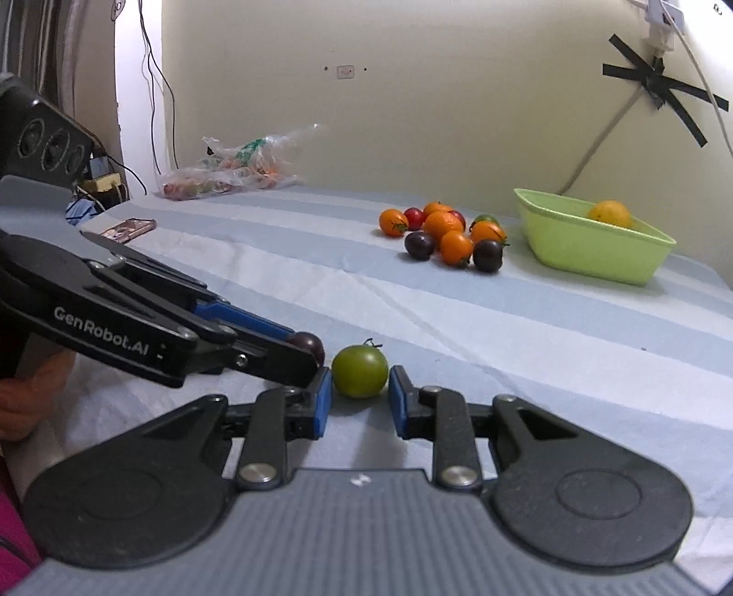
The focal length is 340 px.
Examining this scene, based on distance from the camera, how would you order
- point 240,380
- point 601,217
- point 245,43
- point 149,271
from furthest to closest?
point 245,43 > point 601,217 > point 240,380 > point 149,271

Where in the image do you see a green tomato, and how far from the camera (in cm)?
(360, 371), 14.3 cm

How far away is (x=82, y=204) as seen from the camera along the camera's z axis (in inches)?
21.63

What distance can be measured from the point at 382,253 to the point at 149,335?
0.24 metres

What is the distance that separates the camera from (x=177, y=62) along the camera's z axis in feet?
2.00

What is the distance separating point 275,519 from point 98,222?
647 millimetres

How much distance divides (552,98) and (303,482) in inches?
20.29

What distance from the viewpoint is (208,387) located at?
6.43 inches

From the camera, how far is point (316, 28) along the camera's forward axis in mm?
454

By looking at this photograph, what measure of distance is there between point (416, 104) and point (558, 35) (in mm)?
251

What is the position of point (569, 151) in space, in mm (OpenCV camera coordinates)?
(294, -206, 385)

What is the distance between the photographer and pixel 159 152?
0.74 metres

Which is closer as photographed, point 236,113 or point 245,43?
point 245,43

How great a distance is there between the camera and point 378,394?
0.513 feet

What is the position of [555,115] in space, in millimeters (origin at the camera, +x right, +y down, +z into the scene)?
(271, -253, 372)

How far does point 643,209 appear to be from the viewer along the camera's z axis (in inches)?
14.17

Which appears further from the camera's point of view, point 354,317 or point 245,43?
point 245,43

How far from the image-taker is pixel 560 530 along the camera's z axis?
0.115ft
